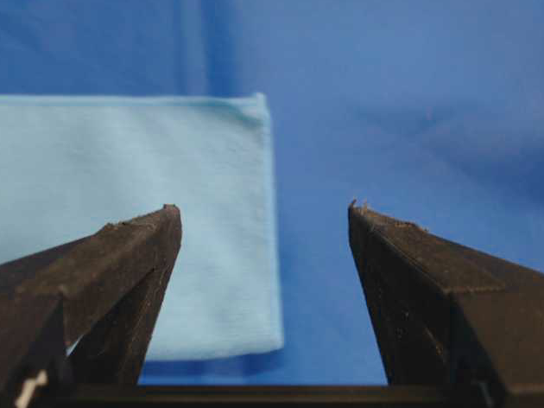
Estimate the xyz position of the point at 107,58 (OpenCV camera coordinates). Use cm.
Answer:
(-9.2, -8.2, 30.6)

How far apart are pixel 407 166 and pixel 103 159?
0.16 meters

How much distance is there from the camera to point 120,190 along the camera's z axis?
0.895ft

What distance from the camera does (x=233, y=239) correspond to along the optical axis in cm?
27.4

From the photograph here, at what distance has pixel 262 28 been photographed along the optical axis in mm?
324

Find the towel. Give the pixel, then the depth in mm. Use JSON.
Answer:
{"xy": [124, 168], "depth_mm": 277}

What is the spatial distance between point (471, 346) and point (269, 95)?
0.24 metres

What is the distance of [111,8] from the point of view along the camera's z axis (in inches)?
12.46

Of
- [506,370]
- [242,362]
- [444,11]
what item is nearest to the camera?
[506,370]

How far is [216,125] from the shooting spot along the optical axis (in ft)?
0.95

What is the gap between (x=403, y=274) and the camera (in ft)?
0.38

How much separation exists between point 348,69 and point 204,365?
7.22 inches

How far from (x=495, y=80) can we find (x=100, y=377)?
0.29 m

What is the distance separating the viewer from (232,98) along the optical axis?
30.5 centimetres

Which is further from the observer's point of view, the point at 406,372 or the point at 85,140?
the point at 85,140

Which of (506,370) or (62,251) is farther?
(62,251)

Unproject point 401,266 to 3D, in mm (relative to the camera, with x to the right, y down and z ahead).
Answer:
(27, 13, 117)

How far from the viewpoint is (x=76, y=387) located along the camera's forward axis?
3.80 inches
